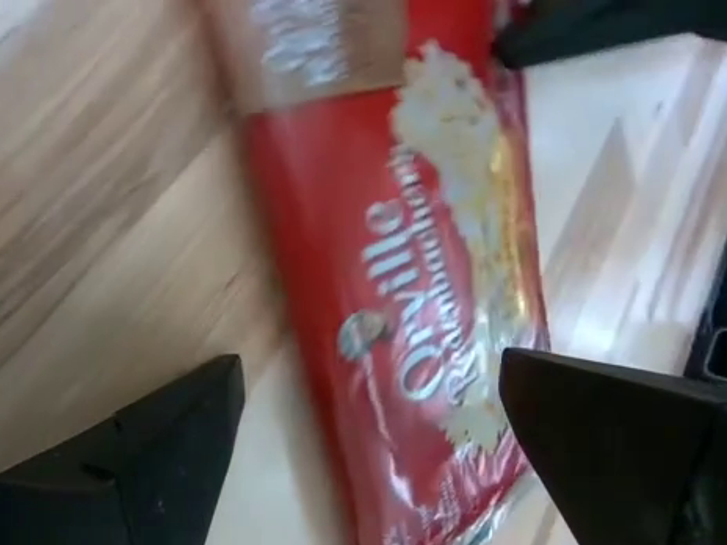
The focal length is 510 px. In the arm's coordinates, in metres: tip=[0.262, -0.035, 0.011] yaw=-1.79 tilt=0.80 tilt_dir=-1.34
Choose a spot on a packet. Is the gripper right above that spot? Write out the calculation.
Packet: pixel (423, 267)
Where the gripper would land: (343, 371)
Offset right in the image ≈ 0.022 m
Offset up in the image ≈ 0.023 m
Image right, in the arm's axes = (cos(yaw), sin(yaw)) = (cos(-1.79), sin(-1.79)) = (-0.217, -0.976)
Image up, in the arm's axes = (-sin(yaw), cos(yaw)) = (0.976, -0.217)
Move = offset right × image right + offset up × image up = 0.022 × (-0.217, -0.976) + 0.023 × (0.976, -0.217) = (0.018, -0.026) m
New position = tip + move = (0.262, -0.035) + (0.018, -0.026) = (0.280, -0.061) m
Distance to move = √(0.018² + (-0.026)²) = 0.032 m
Lined up (within 0.02 m)? 0.032 ≥ 0.02, so no
